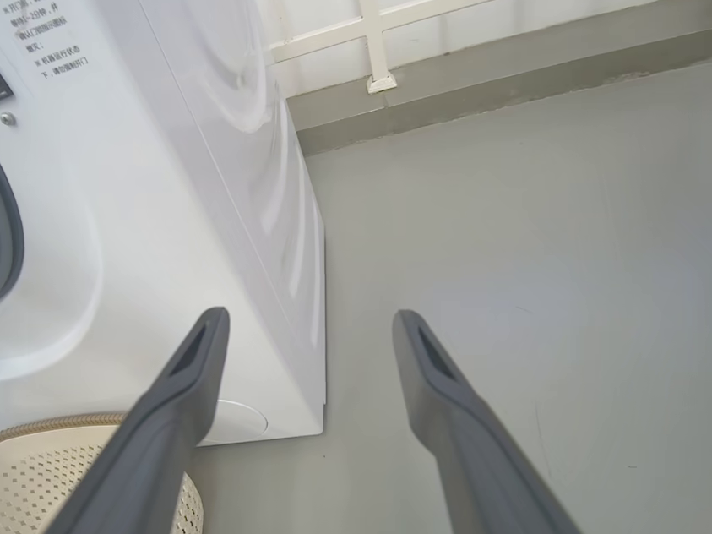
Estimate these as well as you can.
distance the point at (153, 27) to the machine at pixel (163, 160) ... 7.6 cm
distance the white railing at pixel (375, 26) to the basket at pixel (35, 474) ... 95.6 cm
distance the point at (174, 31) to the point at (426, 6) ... 77.9 cm
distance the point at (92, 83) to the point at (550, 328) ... 51.3 cm
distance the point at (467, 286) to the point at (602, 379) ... 18.6 cm
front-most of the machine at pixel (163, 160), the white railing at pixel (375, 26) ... the machine
